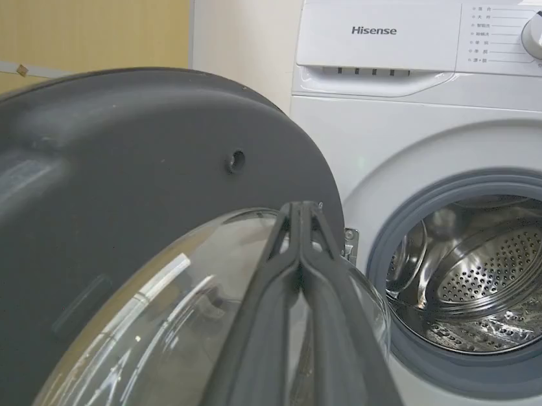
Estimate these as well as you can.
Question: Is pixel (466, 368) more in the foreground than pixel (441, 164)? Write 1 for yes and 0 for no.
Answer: 0

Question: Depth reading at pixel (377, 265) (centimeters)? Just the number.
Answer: 44.4

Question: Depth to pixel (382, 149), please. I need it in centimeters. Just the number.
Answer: 39.3

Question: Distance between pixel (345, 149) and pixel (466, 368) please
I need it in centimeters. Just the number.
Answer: 38.2

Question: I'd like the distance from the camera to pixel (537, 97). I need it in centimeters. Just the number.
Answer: 31.8

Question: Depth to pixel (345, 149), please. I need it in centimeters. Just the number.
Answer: 40.9

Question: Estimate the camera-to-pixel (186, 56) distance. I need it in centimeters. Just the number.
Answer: 107.3

